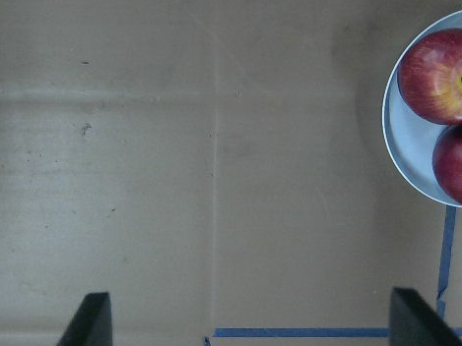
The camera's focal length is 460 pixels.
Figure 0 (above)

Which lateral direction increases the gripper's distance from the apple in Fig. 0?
left
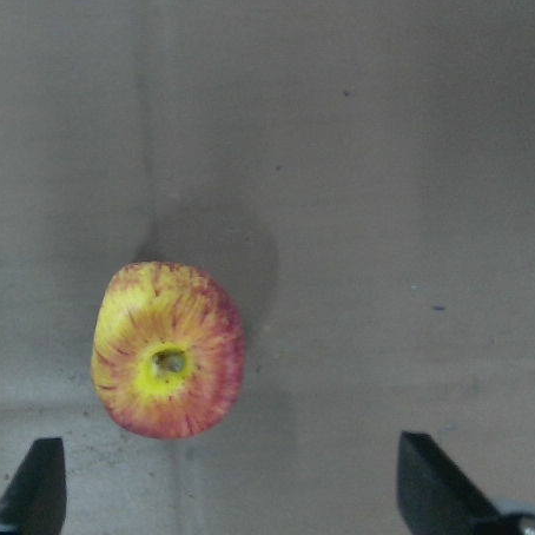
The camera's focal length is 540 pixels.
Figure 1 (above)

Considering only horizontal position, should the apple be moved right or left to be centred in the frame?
right
